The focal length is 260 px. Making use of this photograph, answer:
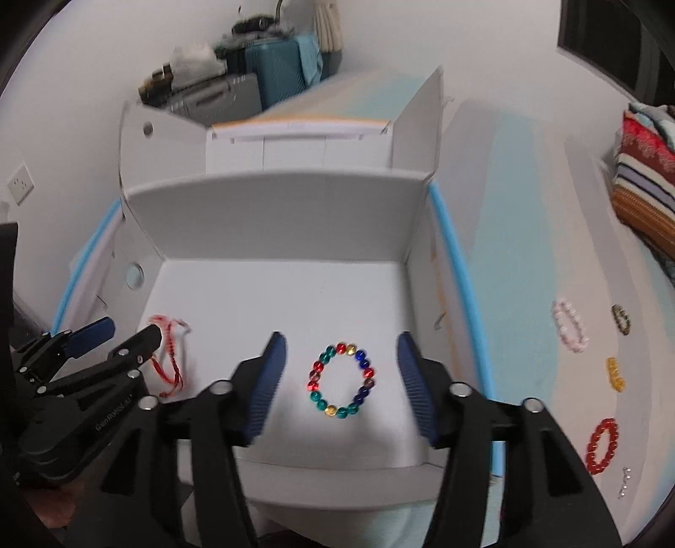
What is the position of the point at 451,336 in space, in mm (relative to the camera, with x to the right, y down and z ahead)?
(71, 41, 160)

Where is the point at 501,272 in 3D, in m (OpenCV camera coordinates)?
(0.210, -0.003, 0.304)

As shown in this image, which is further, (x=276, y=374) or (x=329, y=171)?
(x=329, y=171)

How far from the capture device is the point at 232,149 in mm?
402

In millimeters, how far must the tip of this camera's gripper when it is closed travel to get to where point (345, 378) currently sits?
110

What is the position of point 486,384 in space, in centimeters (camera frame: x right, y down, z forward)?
(7.4, 5.7, 11.2)

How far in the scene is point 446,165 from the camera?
0.492 metres

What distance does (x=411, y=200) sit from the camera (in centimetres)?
23.0

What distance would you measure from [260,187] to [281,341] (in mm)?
163

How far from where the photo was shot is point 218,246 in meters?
0.282

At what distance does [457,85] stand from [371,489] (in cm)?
128.9

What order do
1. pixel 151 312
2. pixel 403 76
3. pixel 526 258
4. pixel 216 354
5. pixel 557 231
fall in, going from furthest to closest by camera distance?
pixel 403 76, pixel 557 231, pixel 526 258, pixel 151 312, pixel 216 354

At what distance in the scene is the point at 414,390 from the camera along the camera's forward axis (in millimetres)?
91

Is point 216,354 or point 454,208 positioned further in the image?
point 454,208

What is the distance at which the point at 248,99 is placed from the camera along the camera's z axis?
0.713 metres

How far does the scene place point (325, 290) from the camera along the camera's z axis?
280 mm

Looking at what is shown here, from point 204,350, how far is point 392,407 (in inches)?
7.67

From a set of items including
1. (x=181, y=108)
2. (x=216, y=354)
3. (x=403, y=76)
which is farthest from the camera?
(x=403, y=76)

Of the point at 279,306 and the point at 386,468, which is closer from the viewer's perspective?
the point at 386,468

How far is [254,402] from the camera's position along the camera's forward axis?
72mm

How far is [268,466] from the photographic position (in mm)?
174

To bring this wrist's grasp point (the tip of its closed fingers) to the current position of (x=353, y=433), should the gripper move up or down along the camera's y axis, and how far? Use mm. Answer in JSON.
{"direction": "down", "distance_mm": 101}

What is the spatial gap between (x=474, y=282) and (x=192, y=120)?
2.677 ft

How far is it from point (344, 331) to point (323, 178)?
0.480ft

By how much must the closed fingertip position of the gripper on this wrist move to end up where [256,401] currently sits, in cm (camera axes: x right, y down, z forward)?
(-3.0, 0.5, -5.5)

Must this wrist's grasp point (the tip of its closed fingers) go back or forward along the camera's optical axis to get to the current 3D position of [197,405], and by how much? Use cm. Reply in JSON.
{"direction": "back", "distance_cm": 6.6}

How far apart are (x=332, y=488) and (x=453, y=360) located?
0.499 ft
